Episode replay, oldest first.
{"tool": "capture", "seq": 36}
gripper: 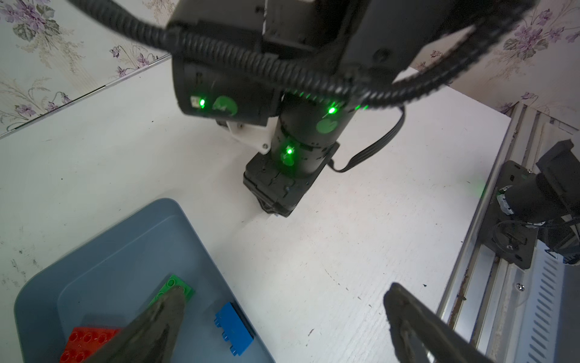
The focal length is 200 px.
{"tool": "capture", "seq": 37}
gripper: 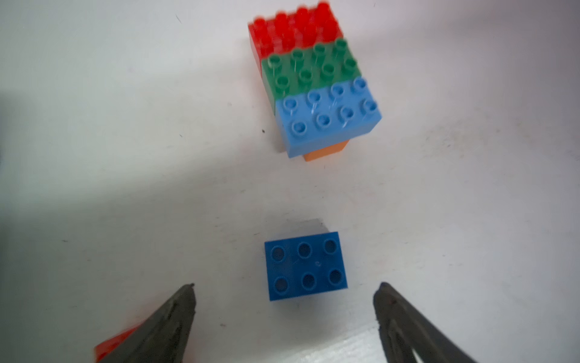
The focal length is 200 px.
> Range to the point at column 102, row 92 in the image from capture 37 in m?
Approx. 0.168 meters.
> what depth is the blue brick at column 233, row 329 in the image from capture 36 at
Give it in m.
Approx. 0.225 meters.
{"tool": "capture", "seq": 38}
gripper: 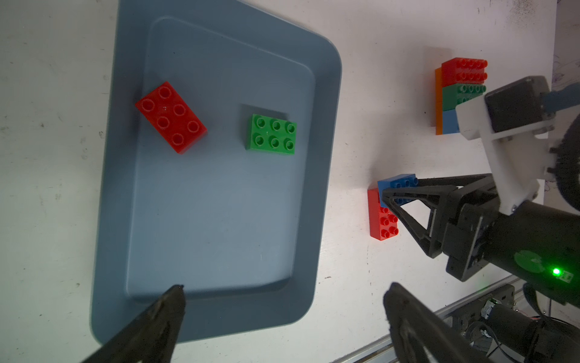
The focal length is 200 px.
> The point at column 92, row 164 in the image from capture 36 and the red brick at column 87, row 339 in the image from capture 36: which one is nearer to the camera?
The red brick at column 87, row 339 in the image from capture 36.
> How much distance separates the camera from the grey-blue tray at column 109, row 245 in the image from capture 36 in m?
Approx. 0.277 meters.
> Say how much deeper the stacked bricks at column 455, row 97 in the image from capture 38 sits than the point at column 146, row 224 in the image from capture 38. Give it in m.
Approx. 0.098 meters.
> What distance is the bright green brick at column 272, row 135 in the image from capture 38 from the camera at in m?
Approx. 0.205 meters.
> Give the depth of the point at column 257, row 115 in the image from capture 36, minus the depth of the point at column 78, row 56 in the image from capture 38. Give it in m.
-0.048 meters.
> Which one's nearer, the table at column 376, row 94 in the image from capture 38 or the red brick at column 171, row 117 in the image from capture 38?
The red brick.
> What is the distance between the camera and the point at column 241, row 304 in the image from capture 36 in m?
Approx. 0.266 meters.
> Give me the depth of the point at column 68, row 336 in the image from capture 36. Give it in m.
Approx. 0.236 meters.
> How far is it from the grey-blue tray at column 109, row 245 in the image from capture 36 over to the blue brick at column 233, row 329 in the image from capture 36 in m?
Approx. 0.203 meters.
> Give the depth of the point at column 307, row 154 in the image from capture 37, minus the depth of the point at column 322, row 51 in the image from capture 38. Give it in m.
-0.059 meters.
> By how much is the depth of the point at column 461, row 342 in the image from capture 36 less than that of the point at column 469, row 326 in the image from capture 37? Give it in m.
0.075 meters.
